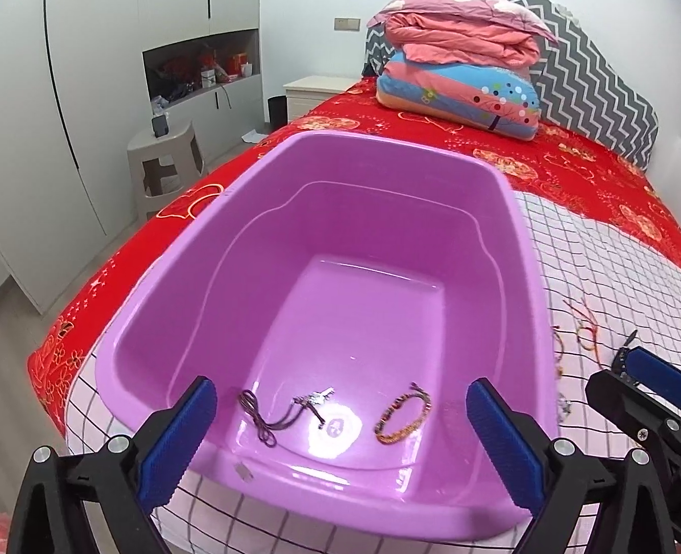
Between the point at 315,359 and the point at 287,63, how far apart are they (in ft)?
7.467

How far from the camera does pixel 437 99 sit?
3.160 ft

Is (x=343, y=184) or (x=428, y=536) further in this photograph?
(x=343, y=184)

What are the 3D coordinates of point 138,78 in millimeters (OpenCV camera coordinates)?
(-995, -995, 1077)

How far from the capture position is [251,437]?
0.280 metres

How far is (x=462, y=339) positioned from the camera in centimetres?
30.0

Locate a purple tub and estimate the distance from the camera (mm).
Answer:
(528, 277), 191 mm

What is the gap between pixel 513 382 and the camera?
0.165 meters

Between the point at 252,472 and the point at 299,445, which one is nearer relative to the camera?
the point at 252,472

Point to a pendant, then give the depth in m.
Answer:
(314, 398), 0.314 m

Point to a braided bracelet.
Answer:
(403, 412)

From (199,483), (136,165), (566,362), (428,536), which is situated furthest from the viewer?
(136,165)

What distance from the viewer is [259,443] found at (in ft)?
0.908

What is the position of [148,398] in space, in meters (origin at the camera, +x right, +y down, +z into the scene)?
(-0.117, 0.072, 0.154)

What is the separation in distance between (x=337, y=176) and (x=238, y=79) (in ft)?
6.612

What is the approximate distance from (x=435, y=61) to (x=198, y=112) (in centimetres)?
140.7

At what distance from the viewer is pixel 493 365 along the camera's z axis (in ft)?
0.676

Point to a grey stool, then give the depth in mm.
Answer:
[164,165], 1330 mm

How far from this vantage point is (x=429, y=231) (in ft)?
1.290

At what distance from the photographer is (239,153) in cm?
197.5

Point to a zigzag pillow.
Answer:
(592,77)

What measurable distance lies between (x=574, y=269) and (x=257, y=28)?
94.39 inches
